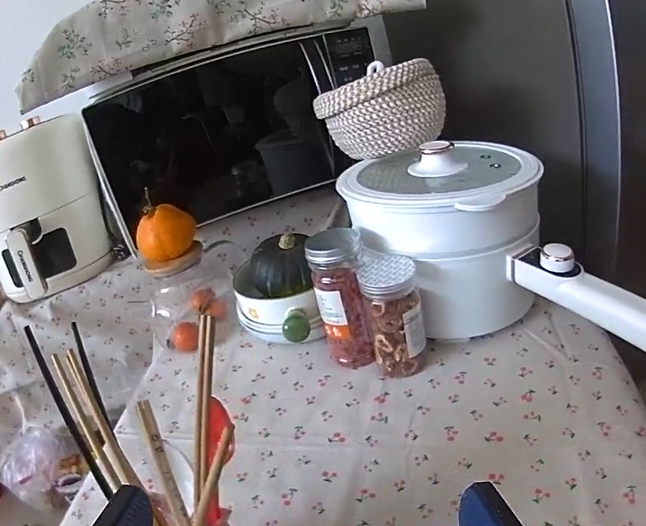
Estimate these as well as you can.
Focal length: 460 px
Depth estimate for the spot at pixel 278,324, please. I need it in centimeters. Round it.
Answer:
54 cm
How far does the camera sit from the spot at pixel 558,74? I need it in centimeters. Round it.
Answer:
56 cm
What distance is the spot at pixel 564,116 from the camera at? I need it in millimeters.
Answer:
580 mm
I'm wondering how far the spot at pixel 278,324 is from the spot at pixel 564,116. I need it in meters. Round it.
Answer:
0.50 m
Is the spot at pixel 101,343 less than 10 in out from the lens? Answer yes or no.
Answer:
no
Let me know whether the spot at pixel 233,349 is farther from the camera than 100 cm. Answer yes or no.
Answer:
no
